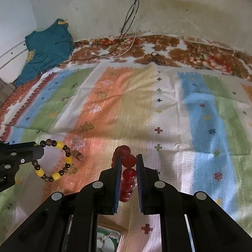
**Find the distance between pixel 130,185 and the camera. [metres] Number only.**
0.119

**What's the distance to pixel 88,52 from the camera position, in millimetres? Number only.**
717

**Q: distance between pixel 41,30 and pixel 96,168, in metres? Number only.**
1.260

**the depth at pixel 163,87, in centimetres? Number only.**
43.4

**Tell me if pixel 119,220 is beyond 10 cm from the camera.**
Yes

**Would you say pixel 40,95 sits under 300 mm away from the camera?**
No

